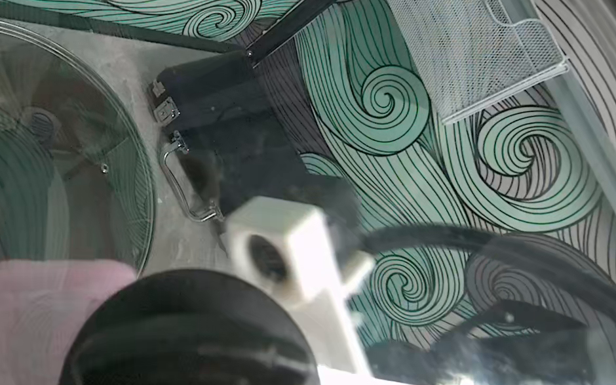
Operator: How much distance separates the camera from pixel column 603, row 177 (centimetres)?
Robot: 70.1 cm or so.
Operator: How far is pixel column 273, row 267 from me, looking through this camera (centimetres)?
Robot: 16.2 cm, roughly.
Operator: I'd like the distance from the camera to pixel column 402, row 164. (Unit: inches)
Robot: The camera is 32.6 in from pixel column 402, row 164.
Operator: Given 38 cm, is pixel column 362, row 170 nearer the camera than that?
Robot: nope
